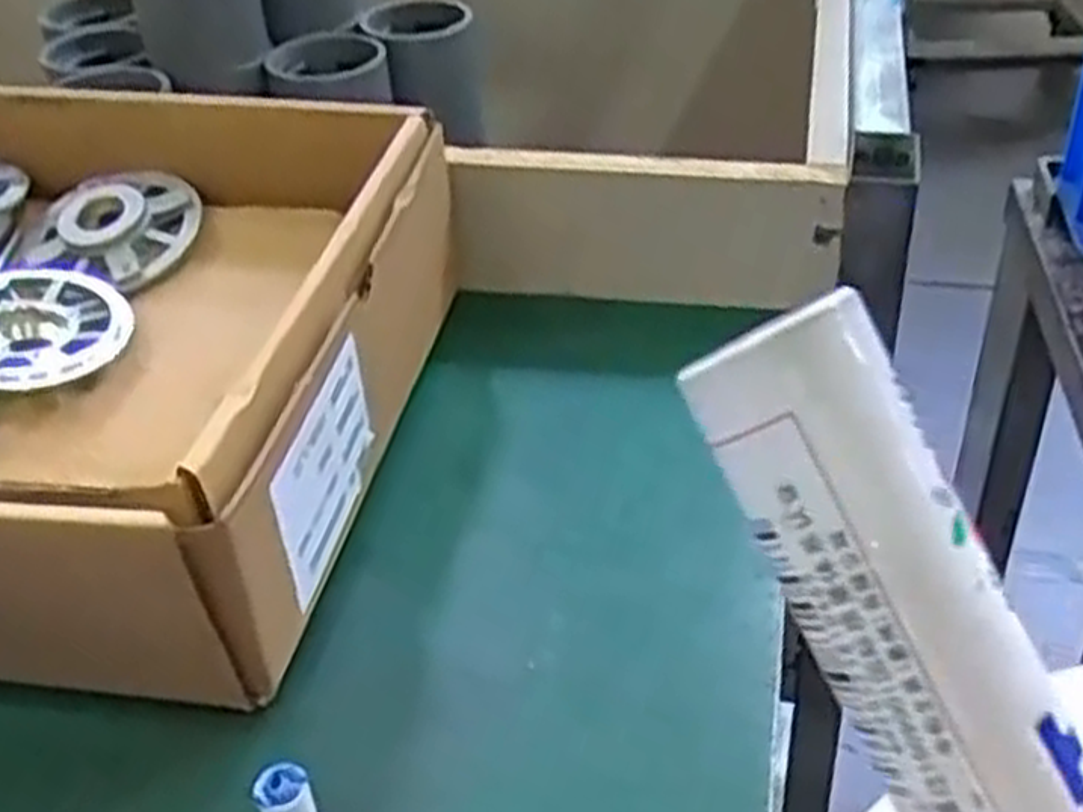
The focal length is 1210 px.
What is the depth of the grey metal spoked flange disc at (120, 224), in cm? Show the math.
Opposite edges: (24, 232), (198, 232)
Actual size ≈ 7.6 cm
Apparent size = 198 − 24 = 174 px
Distance from the camera = focal length × actual size / apparent size = 1210 × 7.6 / 174 = 52.9 cm
